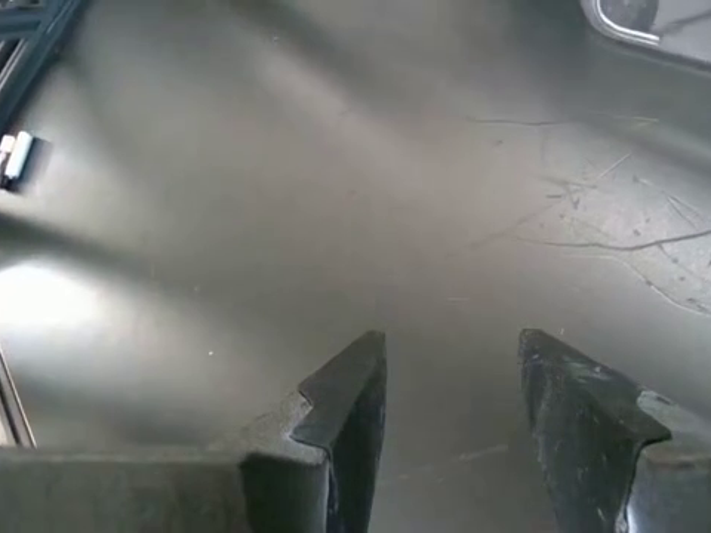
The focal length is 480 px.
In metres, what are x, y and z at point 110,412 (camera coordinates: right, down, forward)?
(-0.152, 0.091, 0.313)

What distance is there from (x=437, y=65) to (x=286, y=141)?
0.322 ft

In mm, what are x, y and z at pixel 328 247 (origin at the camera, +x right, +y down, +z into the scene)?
(-13, -10, 251)

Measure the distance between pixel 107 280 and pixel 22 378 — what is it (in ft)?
0.353

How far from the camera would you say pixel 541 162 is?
19.9 centimetres

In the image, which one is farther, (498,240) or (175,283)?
(175,283)

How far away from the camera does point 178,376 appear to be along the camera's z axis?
0.287m

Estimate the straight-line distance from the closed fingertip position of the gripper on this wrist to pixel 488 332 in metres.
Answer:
0.093

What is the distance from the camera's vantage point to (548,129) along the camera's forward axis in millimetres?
201

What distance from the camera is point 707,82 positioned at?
170 millimetres

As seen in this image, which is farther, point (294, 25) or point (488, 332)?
point (294, 25)

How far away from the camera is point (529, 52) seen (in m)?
0.215

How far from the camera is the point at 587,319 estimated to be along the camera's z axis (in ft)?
0.570

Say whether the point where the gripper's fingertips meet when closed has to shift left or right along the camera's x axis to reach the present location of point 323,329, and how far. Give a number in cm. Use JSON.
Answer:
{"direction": "left", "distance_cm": 3.6}

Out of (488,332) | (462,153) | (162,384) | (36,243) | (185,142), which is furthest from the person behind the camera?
(36,243)

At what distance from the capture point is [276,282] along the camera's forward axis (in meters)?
0.264

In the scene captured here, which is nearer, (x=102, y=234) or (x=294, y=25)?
(x=294, y=25)

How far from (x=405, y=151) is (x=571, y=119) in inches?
3.12

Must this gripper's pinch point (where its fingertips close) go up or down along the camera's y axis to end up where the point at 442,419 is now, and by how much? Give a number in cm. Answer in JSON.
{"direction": "down", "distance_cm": 4.4}

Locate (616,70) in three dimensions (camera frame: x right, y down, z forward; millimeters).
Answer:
(109, -82, 191)

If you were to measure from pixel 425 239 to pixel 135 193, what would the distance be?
9.37 inches

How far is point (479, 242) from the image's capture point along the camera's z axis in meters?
0.206

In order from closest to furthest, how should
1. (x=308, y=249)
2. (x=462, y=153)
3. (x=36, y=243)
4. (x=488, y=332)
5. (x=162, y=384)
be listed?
(x=488, y=332) < (x=462, y=153) < (x=308, y=249) < (x=162, y=384) < (x=36, y=243)

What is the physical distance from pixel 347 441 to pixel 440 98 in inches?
8.00

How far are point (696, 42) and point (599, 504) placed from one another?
19.2 cm

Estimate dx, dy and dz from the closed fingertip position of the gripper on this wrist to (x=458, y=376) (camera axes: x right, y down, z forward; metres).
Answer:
(0.022, 0.026, 0.088)

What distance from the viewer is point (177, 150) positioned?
1.138 feet
